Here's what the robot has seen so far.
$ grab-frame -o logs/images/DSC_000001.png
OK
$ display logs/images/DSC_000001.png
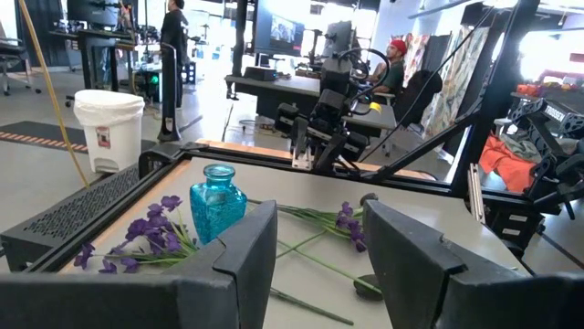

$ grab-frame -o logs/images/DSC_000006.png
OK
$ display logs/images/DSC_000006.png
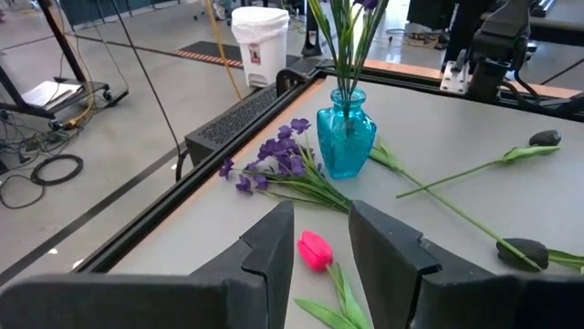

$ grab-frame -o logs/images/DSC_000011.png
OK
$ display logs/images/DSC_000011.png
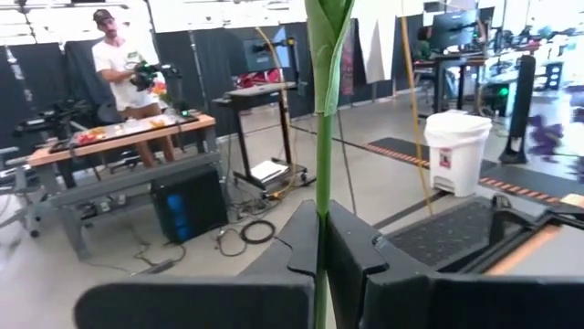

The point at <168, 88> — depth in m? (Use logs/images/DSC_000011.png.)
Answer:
That's 2.63 m.
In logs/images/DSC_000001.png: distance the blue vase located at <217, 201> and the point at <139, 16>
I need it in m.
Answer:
I get 4.96 m.
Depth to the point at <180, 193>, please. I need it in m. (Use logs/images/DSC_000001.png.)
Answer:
0.60 m.
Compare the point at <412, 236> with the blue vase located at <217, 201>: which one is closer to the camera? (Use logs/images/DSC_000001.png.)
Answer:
The point at <412, 236> is closer to the camera.
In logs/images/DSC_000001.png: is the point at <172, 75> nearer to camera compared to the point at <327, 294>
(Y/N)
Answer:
N
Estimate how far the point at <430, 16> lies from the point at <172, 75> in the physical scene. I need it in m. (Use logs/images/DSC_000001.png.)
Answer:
roughly 3.84 m
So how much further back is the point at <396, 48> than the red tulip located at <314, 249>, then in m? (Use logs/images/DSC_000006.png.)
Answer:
It's 3.08 m deeper.
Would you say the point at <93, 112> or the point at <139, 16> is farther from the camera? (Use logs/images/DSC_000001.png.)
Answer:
That's the point at <139, 16>.
